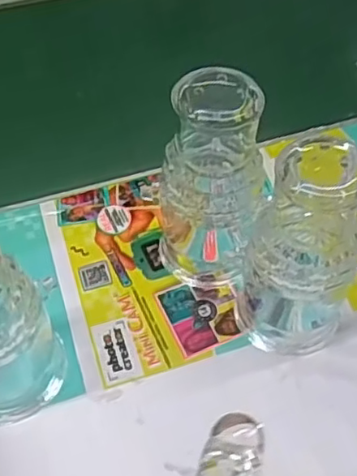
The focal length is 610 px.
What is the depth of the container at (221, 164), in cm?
42.8
